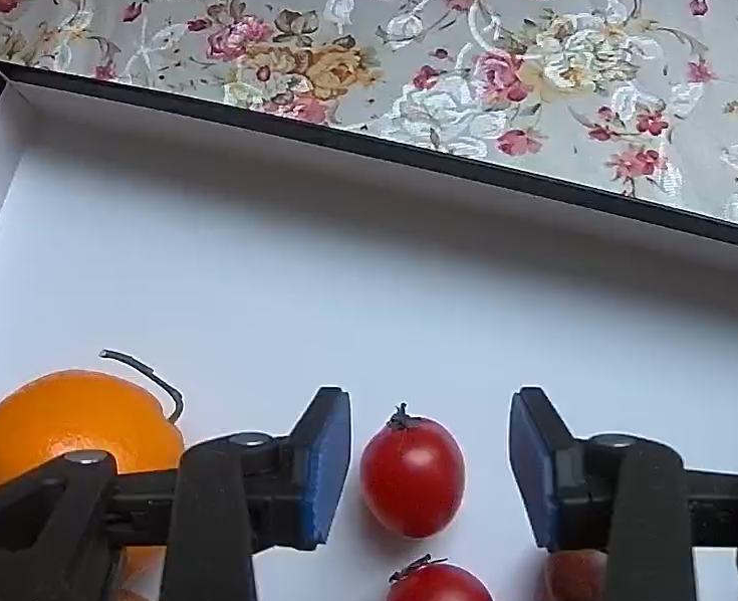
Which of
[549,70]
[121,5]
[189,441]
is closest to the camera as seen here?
[189,441]

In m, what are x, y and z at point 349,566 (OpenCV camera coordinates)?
(-0.007, 0.085, 0.231)

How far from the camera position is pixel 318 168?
0.820 feet

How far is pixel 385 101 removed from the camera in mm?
271

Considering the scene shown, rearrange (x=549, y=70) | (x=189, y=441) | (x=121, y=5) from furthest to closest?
(x=121, y=5) → (x=549, y=70) → (x=189, y=441)

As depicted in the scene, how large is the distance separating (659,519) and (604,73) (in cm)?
22.3

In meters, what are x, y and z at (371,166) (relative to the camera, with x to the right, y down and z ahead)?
(0.000, -0.042, 0.234)

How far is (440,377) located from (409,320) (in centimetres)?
2.1

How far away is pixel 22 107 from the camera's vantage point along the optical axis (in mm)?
263

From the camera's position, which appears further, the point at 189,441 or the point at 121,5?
the point at 121,5

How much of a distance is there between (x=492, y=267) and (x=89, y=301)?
0.144m

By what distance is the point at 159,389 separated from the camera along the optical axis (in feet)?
0.820

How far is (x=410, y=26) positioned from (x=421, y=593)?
0.206 meters

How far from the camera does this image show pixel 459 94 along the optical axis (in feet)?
0.882

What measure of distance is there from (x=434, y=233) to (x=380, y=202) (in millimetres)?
22

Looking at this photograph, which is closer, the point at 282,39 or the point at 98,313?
the point at 98,313

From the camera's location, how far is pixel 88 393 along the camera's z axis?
205 mm

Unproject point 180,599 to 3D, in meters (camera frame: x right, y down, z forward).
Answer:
(-0.019, 0.030, 0.068)

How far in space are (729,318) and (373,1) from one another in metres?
0.183

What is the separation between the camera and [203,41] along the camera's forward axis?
0.943ft

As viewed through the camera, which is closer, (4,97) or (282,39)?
(4,97)

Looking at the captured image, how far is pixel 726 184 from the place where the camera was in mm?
249

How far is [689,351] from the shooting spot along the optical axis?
233 millimetres
